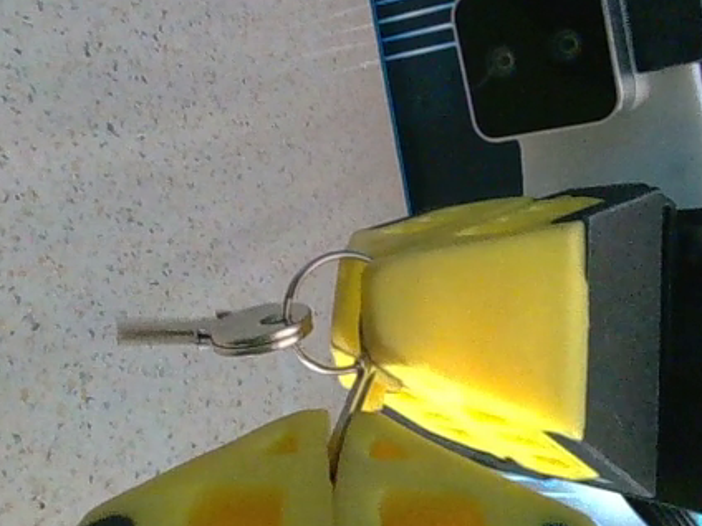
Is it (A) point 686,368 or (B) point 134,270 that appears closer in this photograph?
(A) point 686,368

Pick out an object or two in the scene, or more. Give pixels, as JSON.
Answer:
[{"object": "thin metal strip", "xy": [355, 402]}, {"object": "key ring", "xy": [325, 310]}]

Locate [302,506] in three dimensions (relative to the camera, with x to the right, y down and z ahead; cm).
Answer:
(-0.5, 2.5, 6.7)

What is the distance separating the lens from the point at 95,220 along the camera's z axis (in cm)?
24.6

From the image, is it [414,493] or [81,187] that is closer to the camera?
[414,493]

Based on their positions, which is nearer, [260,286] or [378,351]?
[378,351]

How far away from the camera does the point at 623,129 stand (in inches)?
6.69

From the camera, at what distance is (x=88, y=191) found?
244 millimetres

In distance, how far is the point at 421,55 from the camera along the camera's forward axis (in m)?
0.628

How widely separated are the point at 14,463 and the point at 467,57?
0.188m

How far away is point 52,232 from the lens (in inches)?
8.93

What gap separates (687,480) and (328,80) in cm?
40.0

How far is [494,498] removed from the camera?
70 mm

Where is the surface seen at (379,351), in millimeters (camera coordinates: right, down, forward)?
(4, 14, 102)

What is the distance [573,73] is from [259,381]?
0.798 feet

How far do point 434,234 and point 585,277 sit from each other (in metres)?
0.027

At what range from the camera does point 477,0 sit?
0.169 metres

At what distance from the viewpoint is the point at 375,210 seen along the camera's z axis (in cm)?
54.7
